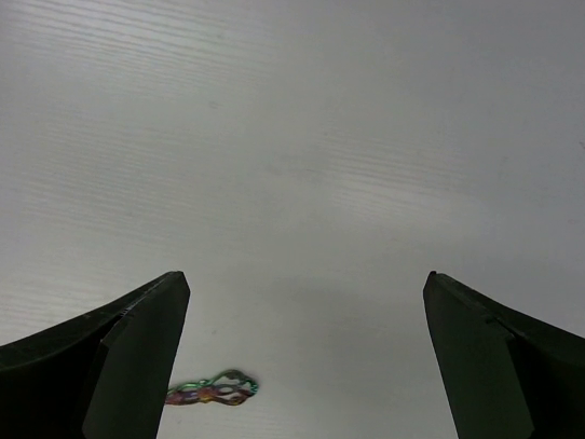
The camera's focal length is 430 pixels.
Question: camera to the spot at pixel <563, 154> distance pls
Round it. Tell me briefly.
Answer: Roughly 27 centimetres from the viewpoint.

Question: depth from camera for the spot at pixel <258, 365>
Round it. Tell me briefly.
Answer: I'd say 28 centimetres.

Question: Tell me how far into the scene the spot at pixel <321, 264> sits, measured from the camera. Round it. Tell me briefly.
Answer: 27 centimetres.

